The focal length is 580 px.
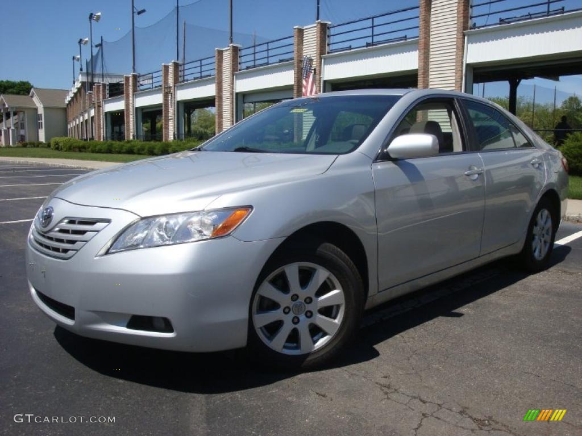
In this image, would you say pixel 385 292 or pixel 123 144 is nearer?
pixel 385 292

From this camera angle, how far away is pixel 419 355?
3.50 metres

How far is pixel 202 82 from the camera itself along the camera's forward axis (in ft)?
120

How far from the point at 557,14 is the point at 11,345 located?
18228 millimetres

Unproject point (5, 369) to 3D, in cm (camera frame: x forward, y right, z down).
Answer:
(329, -162, 86)

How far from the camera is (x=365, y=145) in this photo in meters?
3.64

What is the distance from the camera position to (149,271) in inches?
108

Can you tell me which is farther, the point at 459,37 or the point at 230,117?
the point at 230,117

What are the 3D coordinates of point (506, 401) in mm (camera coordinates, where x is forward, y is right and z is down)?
(2928, 1091, 927)

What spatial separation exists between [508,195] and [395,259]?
5.25 feet

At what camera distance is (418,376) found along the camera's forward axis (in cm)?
321

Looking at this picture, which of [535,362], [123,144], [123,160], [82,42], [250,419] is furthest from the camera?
[82,42]

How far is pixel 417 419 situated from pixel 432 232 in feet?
4.86

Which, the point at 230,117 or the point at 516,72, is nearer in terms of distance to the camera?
the point at 516,72

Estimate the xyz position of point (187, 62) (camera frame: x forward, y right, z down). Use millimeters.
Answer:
(39531, -7045, -10656)

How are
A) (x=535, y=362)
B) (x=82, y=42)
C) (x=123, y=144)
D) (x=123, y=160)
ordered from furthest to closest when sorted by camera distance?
(x=82, y=42)
(x=123, y=144)
(x=123, y=160)
(x=535, y=362)

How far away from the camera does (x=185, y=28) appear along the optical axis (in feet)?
146

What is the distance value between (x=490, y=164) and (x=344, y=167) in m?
1.66

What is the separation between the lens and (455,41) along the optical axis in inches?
811

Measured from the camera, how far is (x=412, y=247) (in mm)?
3762

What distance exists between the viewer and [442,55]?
69.1 ft

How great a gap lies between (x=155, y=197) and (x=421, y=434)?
1.70m

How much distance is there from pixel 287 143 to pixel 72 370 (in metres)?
1.98
